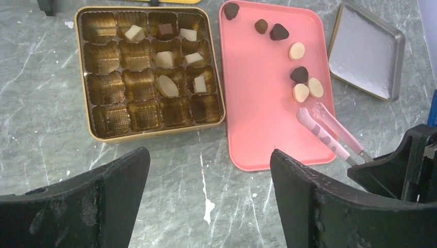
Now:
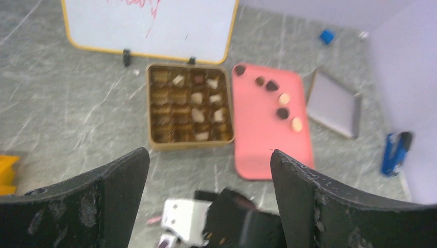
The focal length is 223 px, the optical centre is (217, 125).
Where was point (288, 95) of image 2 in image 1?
[303, 46]
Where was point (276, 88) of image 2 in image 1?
[286, 35]
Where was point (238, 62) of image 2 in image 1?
[228, 0]
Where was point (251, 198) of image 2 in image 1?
[254, 195]
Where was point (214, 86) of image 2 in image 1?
[191, 39]
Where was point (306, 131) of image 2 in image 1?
[328, 96]
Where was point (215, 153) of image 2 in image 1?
[200, 137]
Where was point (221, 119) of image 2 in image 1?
[204, 89]
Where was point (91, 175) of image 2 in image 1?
on the gripper
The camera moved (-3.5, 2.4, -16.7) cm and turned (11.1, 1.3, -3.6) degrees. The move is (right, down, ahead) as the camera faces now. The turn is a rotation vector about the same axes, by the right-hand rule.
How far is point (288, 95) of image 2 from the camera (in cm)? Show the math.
In image 1: (303, 46)
Lens distortion: small
Corrected for the turn = (303, 46) rotated by (-11.1, -1.3, 3.6) degrees = (297, 97)
Shift in x = 297 - 288 = 9 px, too small to triangulate
Depth by eye: about 63.5 cm
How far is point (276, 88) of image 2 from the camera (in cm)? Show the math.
In image 1: (286, 35)
Lens distortion: small
Corrected for the turn = (286, 35) rotated by (-11.1, -1.3, 3.6) degrees = (281, 87)
Shift in x = 281 - 276 = 5 px, too small to triangulate
Depth by eye: about 61.2 cm
